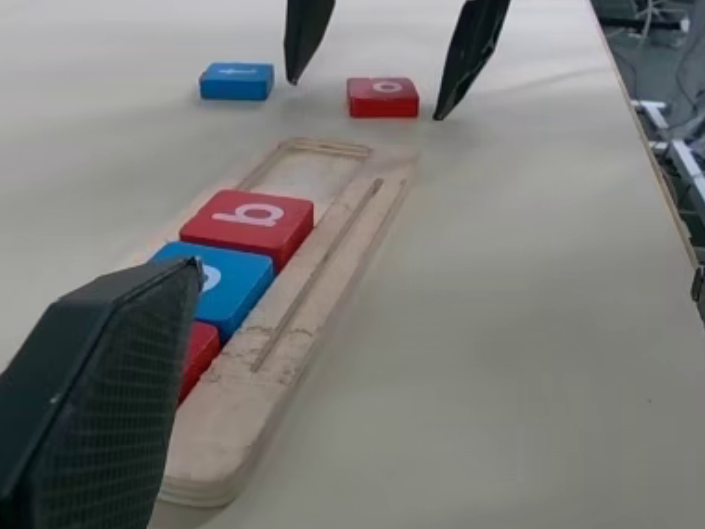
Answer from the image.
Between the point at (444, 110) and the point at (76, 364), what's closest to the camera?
point at (76, 364)
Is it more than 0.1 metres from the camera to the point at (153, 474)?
no
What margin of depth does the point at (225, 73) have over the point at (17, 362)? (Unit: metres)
0.251
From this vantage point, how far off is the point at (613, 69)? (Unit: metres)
0.382
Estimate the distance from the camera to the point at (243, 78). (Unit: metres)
0.310
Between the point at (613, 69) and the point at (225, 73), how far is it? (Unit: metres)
0.207
